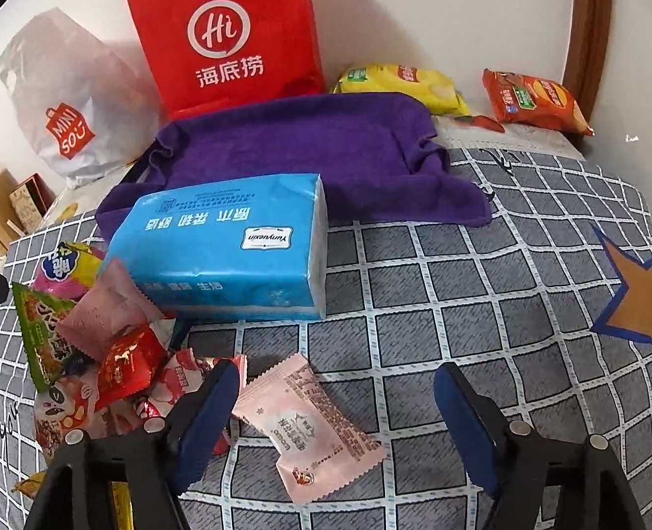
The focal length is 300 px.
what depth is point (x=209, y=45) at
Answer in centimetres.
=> 28.9 cm
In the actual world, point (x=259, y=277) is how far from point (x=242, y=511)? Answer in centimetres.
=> 12.6 cm
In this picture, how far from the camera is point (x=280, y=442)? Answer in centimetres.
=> 12.8 cm
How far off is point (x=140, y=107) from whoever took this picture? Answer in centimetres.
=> 34.8 cm
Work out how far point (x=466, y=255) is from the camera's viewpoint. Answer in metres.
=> 0.208 m
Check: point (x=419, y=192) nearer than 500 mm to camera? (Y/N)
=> Y
